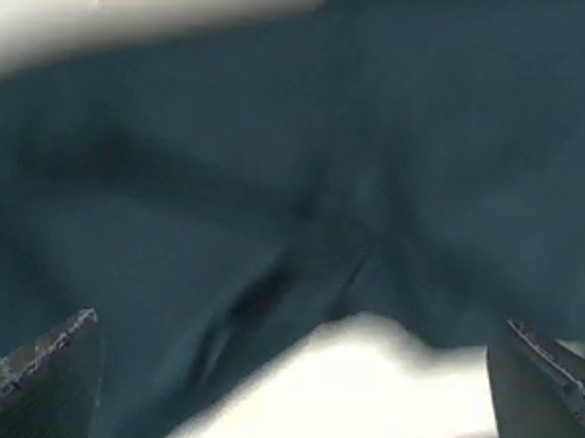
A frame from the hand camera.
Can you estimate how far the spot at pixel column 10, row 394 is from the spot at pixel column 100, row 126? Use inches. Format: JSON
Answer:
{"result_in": 8.0}
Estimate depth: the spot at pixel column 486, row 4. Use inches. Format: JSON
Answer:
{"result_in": 11.5}
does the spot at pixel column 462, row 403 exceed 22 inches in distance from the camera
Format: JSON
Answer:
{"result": false}
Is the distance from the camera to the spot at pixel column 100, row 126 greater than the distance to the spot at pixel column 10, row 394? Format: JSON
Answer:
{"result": true}
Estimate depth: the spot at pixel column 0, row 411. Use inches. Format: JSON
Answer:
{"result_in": 4.2}
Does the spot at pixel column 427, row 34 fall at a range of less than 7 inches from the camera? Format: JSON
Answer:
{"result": false}
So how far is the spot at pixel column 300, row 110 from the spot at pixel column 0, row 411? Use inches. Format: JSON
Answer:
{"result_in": 8.5}
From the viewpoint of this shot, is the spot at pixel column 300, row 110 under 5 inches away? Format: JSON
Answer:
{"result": false}
